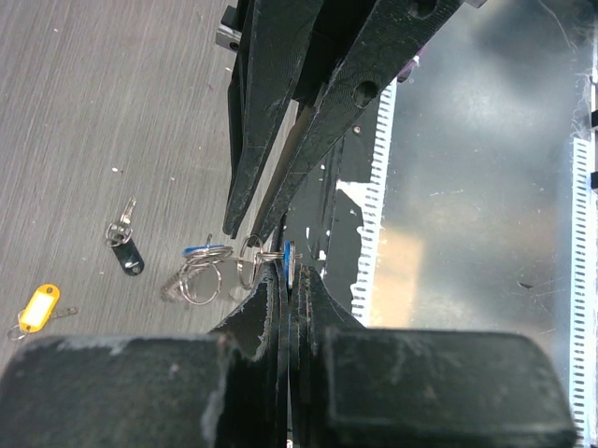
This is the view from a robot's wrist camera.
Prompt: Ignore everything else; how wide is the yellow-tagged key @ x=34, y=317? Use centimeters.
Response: About 2.3 cm

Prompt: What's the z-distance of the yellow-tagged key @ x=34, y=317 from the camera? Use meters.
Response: About 0.358 m

